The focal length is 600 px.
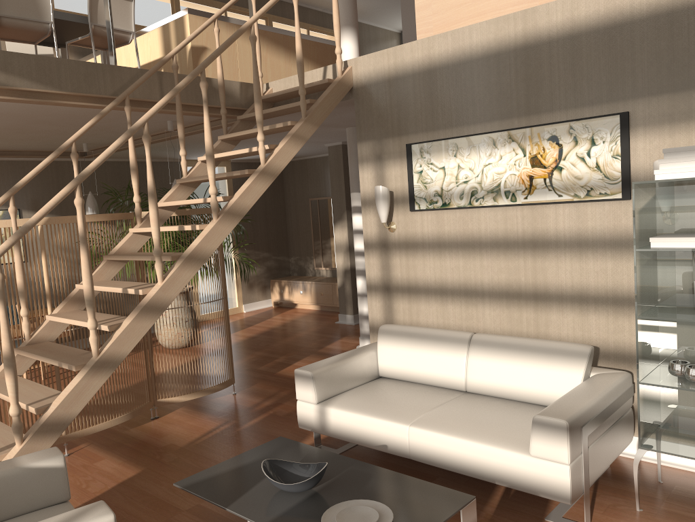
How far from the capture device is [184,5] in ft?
28.5

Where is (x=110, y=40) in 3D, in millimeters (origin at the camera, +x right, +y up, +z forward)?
(-1706, 1588, 4340)

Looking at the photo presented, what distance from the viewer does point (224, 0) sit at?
30.4 ft

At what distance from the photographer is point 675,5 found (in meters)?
3.15

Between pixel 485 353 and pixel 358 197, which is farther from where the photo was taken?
pixel 358 197

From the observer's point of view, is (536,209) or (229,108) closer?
(536,209)

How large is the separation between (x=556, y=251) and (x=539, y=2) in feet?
5.20

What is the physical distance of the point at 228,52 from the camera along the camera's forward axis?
632 centimetres

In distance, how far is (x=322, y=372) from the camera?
377cm

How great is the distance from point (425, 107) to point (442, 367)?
1810mm

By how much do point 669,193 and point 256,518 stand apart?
2.50 meters

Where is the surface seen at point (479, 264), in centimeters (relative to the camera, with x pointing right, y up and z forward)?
(90, -3, 410)

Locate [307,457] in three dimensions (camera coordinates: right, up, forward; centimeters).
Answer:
(-21, -102, 313)

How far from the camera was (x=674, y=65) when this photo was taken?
125 inches

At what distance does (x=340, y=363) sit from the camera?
3906 mm

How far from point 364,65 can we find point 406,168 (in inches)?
34.5

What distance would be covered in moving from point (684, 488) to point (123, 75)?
441cm

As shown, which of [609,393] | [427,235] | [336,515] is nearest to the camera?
[336,515]

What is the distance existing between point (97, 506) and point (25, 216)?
5.98 meters

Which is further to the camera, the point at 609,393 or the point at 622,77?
the point at 622,77

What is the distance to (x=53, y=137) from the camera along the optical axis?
243 inches

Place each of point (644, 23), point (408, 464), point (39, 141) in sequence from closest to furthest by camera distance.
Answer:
point (644, 23), point (408, 464), point (39, 141)

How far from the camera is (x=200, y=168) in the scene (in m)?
4.73
